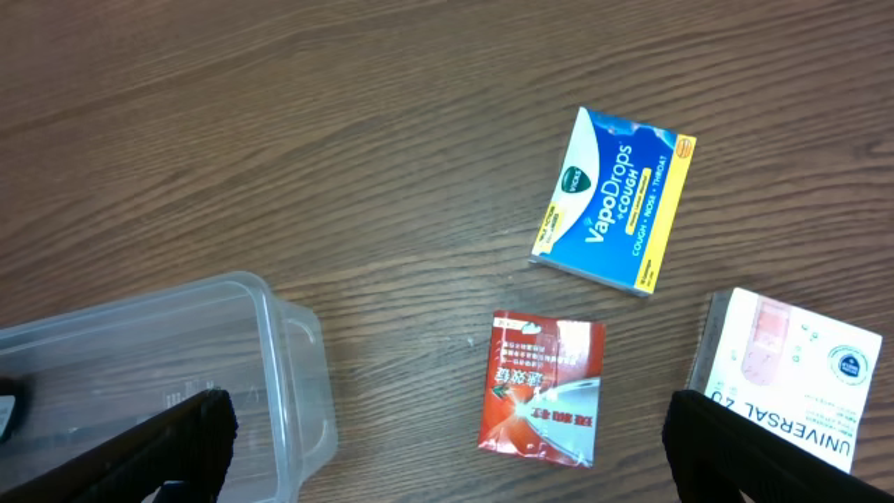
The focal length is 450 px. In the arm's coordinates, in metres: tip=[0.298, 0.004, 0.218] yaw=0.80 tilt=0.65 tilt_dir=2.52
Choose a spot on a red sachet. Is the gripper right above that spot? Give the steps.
Red sachet: at (545, 363)
Spot straight below the gripper: (481, 367)
Gap right in the image ≈ 0.041 m
Gap up in the image ≈ 0.004 m
Image right, in the arm's axes = (cos(yaw), sin(yaw)) = (cos(0.80), sin(0.80)) = (0.697, 0.717)
Image up, in the arm's axes = (-sin(yaw), cos(yaw)) = (-0.717, 0.697)
Move = gap right × image right + gap up × image up = 0.041 × (0.697, 0.717) + 0.004 × (-0.717, 0.697) = (0.026, 0.032) m
Goal = tip + move = (0.298, 0.004) + (0.026, 0.032) = (0.324, 0.036) m
Length of the move = √(0.026² + 0.032²) = 0.041 m
Lined up (within 0.02 m)? 0.041 ≥ 0.02, so no
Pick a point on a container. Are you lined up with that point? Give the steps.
Container: at (113, 361)
Spot straight below the gripper: (481, 367)
Gap right in the image ≈ -0.291 m
Gap up in the image ≈ 0.001 m
Image right, in the arm's axes = (cos(yaw), sin(yaw)) = (cos(0.80), sin(0.80)) = (0.697, 0.717)
Image up, in the arm's axes = (-sin(yaw), cos(yaw)) = (-0.717, 0.697)
Move = gap right × image right + gap up × image up = -0.291 × (0.697, 0.717) + 0.001 × (-0.717, 0.697) = (-0.204, -0.208) m
Goal = tip + move = (0.298, 0.004) + (-0.204, -0.208) = (0.094, -0.204) m
Length of the move = √((-0.204)² + (-0.208)²) = 0.291 m
Lined up (within 0.02 m)? 0.291 ≥ 0.02, so no
